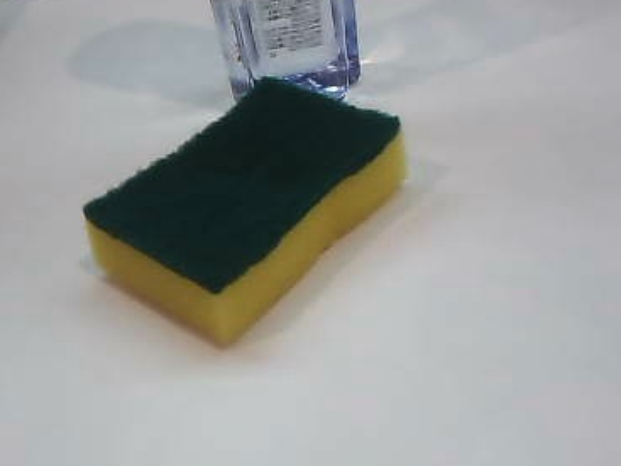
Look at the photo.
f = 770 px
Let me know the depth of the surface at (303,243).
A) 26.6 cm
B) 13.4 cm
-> A
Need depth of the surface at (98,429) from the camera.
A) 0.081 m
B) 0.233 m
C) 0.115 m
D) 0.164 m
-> B
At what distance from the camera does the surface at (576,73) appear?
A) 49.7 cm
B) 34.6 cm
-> B
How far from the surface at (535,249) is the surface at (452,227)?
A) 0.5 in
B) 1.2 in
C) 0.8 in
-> B
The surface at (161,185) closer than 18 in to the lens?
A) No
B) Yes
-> B
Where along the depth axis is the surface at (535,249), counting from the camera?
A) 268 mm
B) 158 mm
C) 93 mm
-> A
